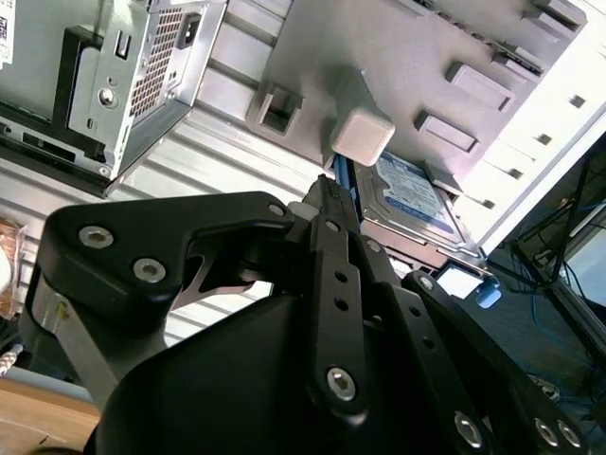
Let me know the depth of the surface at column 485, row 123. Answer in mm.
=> 337
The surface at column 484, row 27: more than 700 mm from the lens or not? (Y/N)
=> N.
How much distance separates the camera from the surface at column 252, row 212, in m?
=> 0.111
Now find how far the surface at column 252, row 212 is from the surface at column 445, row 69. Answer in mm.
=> 276
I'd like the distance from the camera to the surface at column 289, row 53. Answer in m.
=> 0.316
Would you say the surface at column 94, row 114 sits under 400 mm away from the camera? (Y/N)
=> Y.
